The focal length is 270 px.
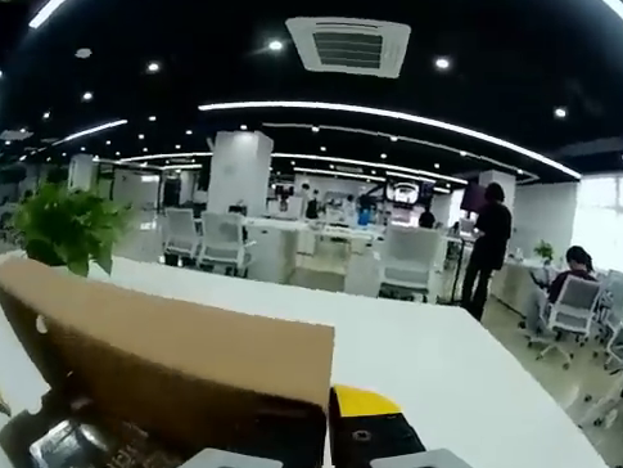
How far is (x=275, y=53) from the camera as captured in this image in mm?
2524

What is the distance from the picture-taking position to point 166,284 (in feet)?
2.612

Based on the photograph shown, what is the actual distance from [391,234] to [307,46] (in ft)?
5.843

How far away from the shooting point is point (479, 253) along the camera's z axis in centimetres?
251.7

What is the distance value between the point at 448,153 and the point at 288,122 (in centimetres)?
335.1

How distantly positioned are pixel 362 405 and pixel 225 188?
17.960ft

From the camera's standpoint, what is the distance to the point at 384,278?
2.128 m

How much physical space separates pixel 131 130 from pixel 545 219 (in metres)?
8.606

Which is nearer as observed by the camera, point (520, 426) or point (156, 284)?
point (520, 426)

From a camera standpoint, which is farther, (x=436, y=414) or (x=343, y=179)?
(x=343, y=179)

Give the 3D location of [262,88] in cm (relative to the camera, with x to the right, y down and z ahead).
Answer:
(-68.1, -207.1, 338.8)

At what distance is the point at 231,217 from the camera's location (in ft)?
9.081

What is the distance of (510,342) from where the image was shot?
2125mm

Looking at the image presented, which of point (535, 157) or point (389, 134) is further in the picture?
point (389, 134)

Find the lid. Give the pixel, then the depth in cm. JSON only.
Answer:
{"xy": [167, 356], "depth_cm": 11.9}

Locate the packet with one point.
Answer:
(96, 466)

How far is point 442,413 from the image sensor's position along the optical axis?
1.061 feet

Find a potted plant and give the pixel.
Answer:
(71, 228)

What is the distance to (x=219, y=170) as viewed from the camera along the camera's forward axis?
514.6 cm

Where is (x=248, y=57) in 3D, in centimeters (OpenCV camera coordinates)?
(-72.0, -206.4, 259.3)
